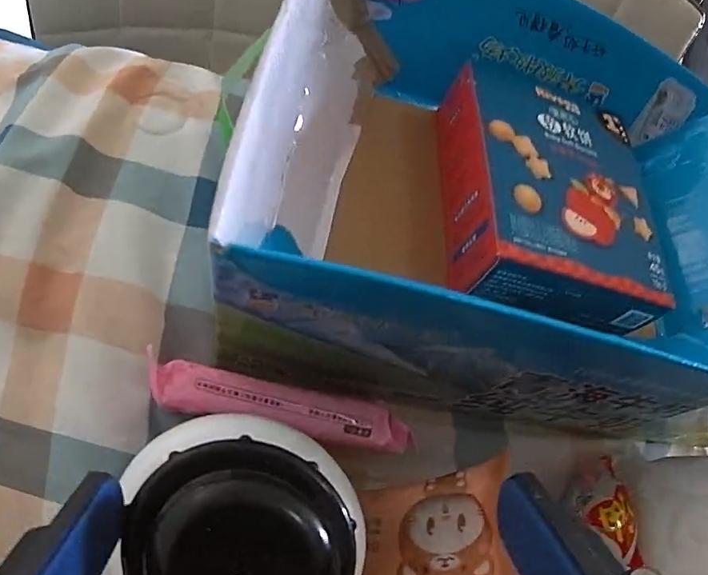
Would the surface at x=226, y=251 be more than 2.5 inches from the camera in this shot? yes
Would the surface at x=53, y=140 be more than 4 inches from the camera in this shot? yes
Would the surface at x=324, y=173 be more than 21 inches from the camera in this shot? no
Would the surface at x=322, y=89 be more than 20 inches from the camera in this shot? no
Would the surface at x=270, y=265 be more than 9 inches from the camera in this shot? no
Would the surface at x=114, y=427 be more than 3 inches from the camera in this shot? yes
